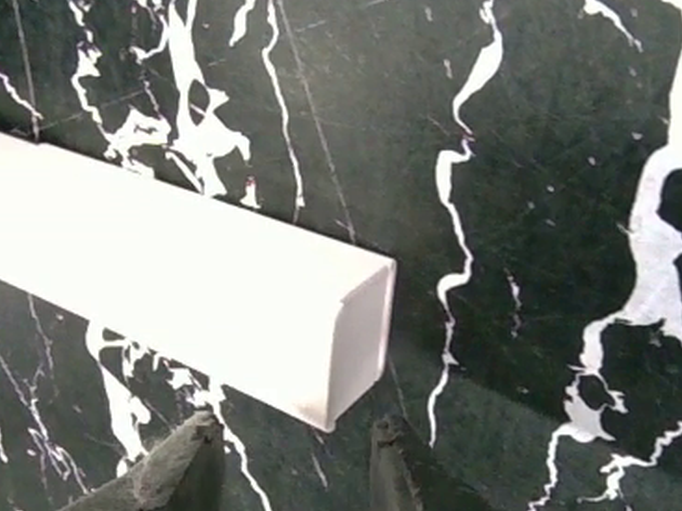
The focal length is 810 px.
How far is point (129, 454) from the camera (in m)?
0.25
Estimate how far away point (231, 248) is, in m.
0.16
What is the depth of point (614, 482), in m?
0.16
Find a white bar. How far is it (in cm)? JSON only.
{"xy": [253, 300], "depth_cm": 14.8}
